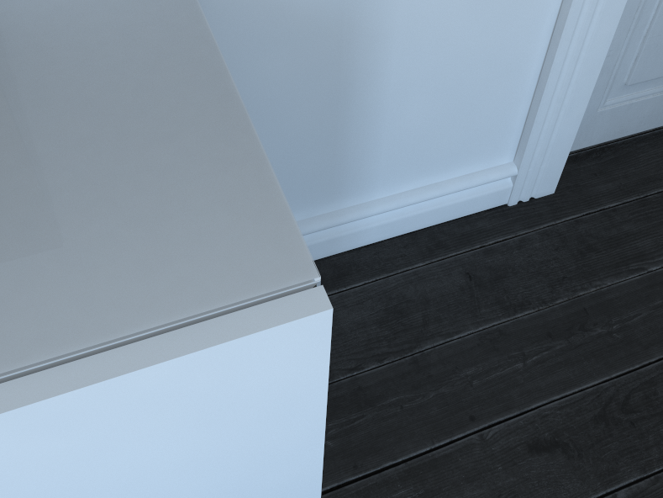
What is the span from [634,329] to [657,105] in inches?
22.6

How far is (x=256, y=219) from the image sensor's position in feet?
34.5

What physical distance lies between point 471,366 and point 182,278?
9014 mm

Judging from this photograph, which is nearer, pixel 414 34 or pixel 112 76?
pixel 414 34

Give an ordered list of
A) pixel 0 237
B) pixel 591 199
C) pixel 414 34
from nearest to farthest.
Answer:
pixel 414 34 < pixel 591 199 < pixel 0 237

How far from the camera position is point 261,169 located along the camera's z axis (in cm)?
1055

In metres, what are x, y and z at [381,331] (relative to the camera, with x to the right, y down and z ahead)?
(0.10, 0.16, 1.45)

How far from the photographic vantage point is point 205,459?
0.74 metres

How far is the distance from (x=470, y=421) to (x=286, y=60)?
0.70 m

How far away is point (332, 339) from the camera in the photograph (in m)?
1.43

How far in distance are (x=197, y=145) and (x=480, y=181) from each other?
9.11m

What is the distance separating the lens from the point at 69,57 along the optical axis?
31.1ft

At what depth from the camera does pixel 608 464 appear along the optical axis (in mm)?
1308

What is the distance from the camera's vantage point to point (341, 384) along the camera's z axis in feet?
4.52

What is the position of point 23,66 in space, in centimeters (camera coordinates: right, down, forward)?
(-390, -229, 919)

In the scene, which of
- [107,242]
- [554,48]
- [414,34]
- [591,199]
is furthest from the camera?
[107,242]

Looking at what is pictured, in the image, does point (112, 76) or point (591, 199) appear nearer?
point (591, 199)

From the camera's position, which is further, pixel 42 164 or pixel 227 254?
pixel 227 254

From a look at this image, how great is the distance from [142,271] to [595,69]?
29.9ft

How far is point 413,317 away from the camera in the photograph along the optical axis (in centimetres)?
147

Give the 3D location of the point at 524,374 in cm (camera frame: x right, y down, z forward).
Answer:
(36, 23, 140)

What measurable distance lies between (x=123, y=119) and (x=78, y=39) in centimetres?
118

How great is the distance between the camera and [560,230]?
1607 millimetres
